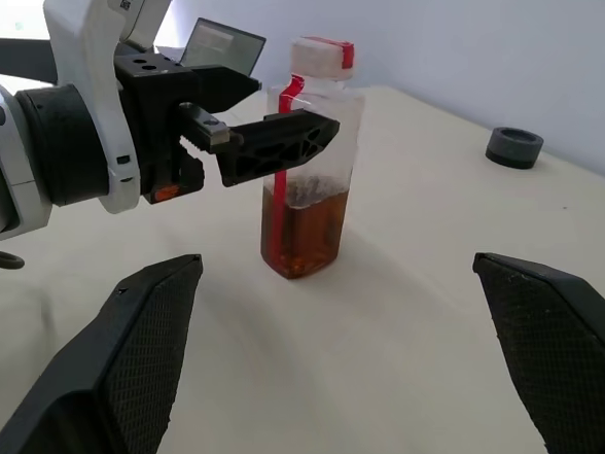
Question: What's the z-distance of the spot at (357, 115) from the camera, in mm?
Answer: 254 millimetres

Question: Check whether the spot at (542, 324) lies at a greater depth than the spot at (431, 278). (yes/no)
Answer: No

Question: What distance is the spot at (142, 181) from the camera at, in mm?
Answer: 176 millimetres

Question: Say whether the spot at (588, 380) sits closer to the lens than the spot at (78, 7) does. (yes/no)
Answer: Yes

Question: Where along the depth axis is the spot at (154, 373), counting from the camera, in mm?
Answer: 71 millimetres

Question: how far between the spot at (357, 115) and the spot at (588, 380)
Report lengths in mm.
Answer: 211 millimetres

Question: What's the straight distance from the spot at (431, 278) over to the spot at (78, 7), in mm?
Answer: 276 millimetres

